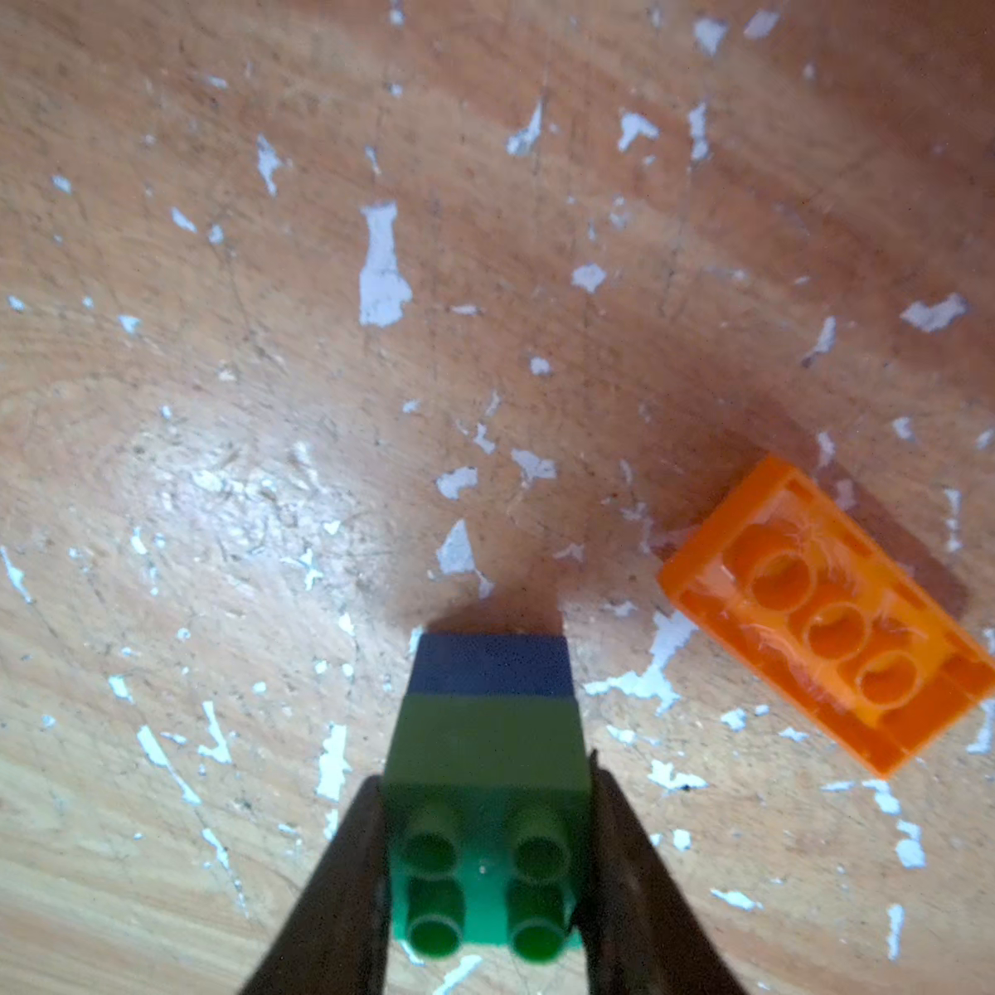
**In the camera image, which way should you not move to go from the orange brick at (x=783, y=582) toward the green brick at (x=484, y=775), right or left? Return JSON.**
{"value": "right"}

**If the photo were cut vertically halfway between the green brick at (x=484, y=775) and the orange brick at (x=783, y=582), would the orange brick at (x=783, y=582) be on the right or left piece? Return JSON.**
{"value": "right"}

